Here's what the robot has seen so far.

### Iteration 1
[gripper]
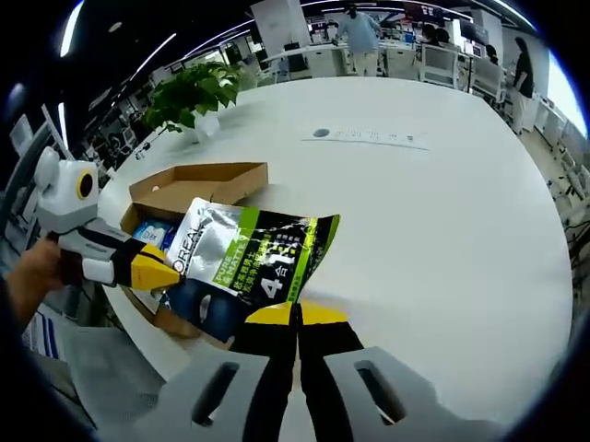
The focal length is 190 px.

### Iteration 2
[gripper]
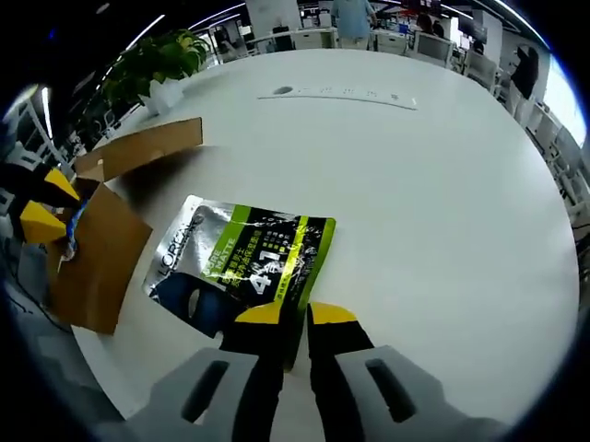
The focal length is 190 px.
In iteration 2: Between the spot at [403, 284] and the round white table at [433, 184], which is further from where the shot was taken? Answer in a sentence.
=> Comparing how far the round white table at [433, 184] and the spot at [403, 284] are from the camera, the farther is the round white table at [433, 184].
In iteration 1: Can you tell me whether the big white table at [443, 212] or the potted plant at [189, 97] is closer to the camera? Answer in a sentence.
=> Looking at the big white table at [443, 212] and the potted plant at [189, 97], the camera sits closer to the big white table.
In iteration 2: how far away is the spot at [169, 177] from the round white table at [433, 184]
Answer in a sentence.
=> The real-world distance between the round white table at [433, 184] and the spot at [169, 177] is approximately 334 mm.
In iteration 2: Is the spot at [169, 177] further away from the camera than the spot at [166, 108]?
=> no
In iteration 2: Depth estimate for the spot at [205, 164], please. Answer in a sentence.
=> The spot at [205, 164] lies at roughly 231 mm from the camera.
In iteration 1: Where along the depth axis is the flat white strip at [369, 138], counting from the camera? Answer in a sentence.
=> The flat white strip at [369, 138] has a depth from the camera of 384 mm.
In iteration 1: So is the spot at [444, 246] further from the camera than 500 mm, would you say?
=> no
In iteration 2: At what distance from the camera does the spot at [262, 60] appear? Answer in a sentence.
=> The spot at [262, 60] lies at roughly 564 mm from the camera.
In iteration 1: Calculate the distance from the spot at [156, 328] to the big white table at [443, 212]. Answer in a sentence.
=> The real-world distance between the spot at [156, 328] and the big white table at [443, 212] is approximately 522 mm.
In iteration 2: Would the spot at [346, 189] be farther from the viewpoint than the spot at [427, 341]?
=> yes
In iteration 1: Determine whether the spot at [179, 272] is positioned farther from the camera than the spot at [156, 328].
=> no
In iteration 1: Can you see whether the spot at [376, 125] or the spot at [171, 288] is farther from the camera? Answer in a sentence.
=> Ranking the spot at [376, 125] and the spot at [171, 288] by depth, the farther comes out as the spot at [376, 125].
